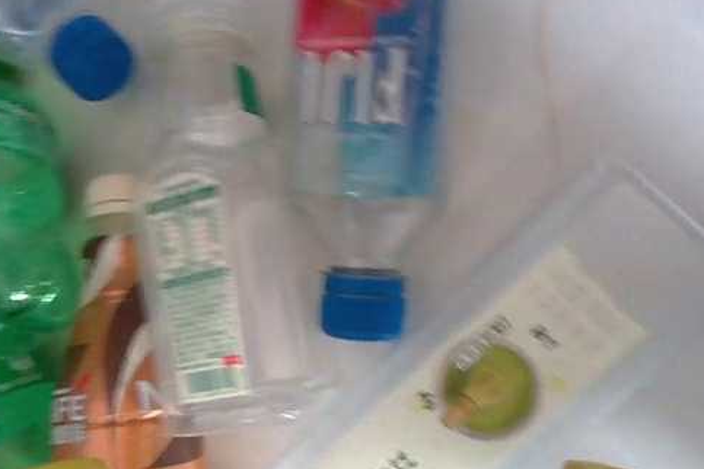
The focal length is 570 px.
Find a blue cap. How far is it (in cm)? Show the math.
Location: (92, 57)
Edges: (65, 83), (116, 32)
Apparent span = √((116 − 65)² + (83 − 32)²) = 72 px
Physical span ≈ 3.1 cm
Distance = focal length × physical span ÷ apparent span = 570 × 3.1 ÷ 72 = 24.5 cm
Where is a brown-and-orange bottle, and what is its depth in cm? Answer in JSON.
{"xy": [105, 414], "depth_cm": 20.8}
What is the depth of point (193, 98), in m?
0.21
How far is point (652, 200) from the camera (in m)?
0.20
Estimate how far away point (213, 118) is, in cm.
20.4
